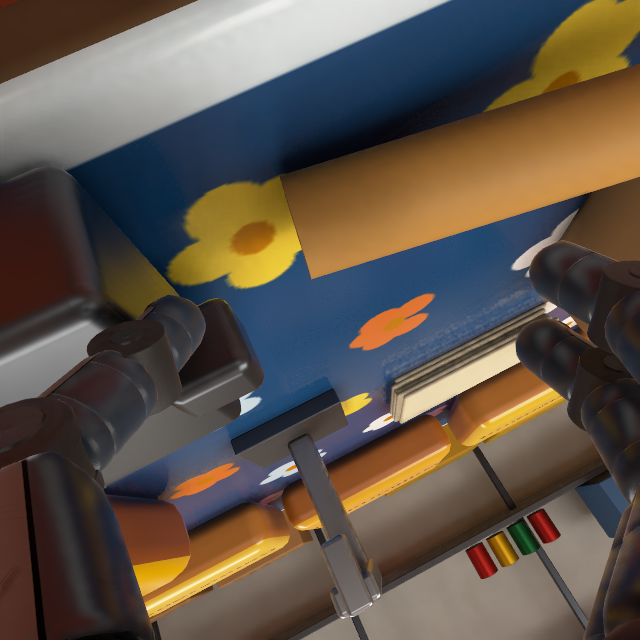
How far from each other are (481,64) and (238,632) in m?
3.274

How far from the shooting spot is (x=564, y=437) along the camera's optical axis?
292.0cm

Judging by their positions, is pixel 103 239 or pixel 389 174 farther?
pixel 389 174

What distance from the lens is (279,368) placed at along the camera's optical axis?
0.358 meters

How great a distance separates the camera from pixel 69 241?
12.0cm

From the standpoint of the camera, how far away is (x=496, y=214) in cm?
17.6

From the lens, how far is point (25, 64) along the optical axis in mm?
122

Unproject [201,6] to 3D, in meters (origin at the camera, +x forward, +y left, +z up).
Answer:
(0.126, 0.034, 0.089)

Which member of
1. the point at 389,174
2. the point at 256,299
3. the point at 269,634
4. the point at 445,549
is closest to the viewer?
the point at 389,174

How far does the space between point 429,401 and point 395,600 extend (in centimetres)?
260.7

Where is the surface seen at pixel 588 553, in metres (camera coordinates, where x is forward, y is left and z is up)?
(2.639, -1.605, -1.396)

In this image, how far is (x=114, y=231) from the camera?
0.504 feet

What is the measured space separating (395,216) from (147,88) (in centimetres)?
9.2

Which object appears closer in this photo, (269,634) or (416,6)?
(416,6)

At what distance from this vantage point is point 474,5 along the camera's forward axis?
160 millimetres

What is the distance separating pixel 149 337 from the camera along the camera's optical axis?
0.351ft

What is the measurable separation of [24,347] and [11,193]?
49mm

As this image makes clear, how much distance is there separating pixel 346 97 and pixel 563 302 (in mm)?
112

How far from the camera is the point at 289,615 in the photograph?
270.3 centimetres

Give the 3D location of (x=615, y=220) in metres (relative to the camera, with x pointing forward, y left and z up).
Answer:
(0.325, -0.217, 0.073)

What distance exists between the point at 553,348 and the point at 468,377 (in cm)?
50.4

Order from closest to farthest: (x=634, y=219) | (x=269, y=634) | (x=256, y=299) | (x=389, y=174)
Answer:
(x=389, y=174), (x=256, y=299), (x=634, y=219), (x=269, y=634)

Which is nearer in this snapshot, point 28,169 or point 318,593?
point 28,169
